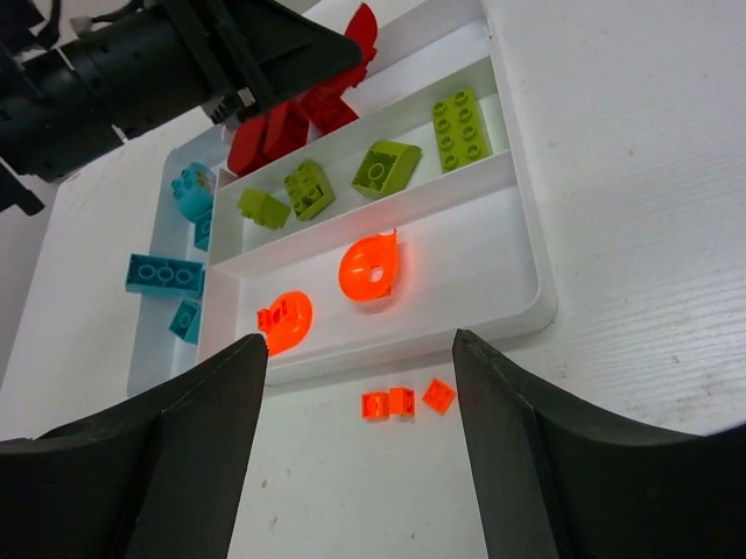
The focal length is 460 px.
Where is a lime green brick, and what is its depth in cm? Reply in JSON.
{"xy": [387, 168], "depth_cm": 34.2}
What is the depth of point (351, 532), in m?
0.283
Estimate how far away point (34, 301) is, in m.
0.679
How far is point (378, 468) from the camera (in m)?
0.287
